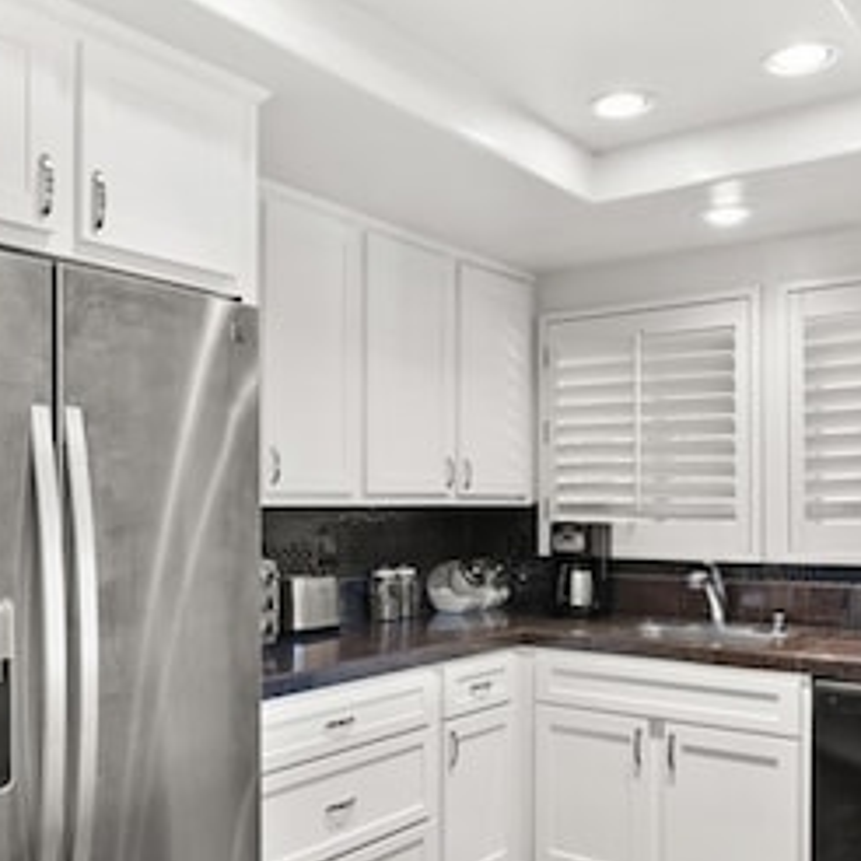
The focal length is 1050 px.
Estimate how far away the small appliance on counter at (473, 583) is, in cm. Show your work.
Endpoints: (425, 589), (510, 587)
True size ~ 31.5 cm
Size in the image = sqrt((510 - 425)**2 + (589 - 587)**2) = 85 px
Depth = focal length * true size / size in the image = 1050 * 31.5 / 85 = 389.1 cm
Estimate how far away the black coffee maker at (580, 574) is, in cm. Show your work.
Endpoints: (580, 520), (580, 616)
True size ~ 37.3 cm
Size in the image = 616 - 520 = 96 px
Depth = focal length * true size / size in the image = 1050 * 37.3 / 96 = 408.0 cm
